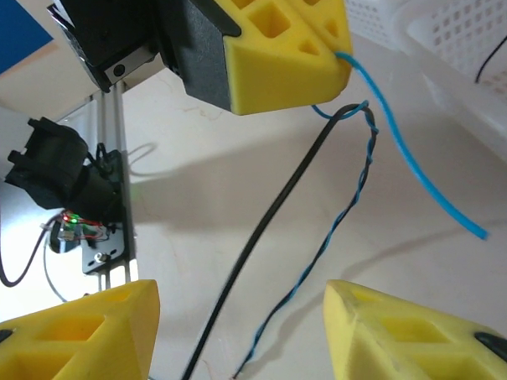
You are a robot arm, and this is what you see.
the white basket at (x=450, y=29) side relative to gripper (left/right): right
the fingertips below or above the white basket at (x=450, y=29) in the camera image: below
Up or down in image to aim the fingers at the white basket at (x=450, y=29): up
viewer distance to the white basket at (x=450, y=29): 0.313 meters
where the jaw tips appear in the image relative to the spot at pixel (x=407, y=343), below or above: above
